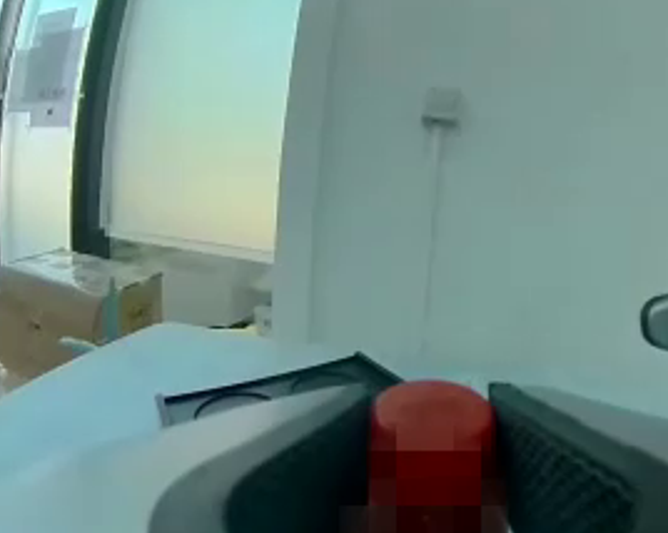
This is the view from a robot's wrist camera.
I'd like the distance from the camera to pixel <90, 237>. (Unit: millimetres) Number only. 1520
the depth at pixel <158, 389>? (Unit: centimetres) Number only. 52.1
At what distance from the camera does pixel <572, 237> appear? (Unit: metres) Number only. 0.776
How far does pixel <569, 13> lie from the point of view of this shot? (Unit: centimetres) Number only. 65.5
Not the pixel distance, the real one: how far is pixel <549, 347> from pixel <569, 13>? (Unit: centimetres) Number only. 85.5
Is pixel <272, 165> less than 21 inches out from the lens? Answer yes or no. no
